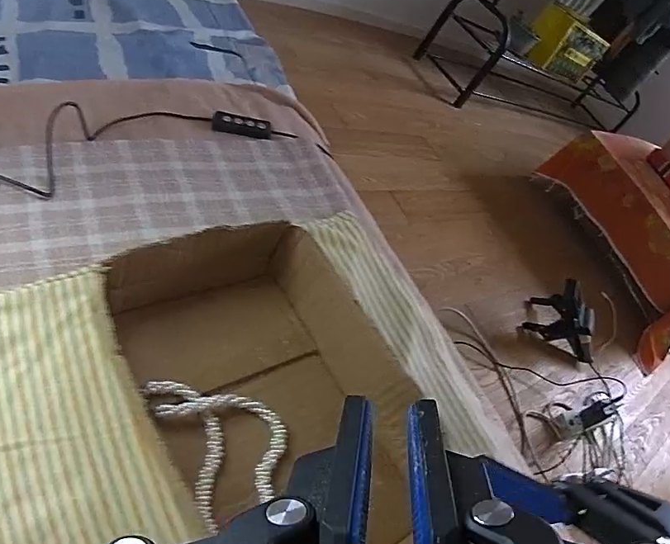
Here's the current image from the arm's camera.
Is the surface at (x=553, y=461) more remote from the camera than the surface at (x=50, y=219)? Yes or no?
Yes

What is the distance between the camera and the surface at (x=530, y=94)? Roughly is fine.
Approx. 2334 millimetres

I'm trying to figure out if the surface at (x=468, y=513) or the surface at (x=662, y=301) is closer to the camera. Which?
The surface at (x=468, y=513)

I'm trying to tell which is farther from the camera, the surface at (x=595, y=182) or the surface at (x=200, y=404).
The surface at (x=595, y=182)

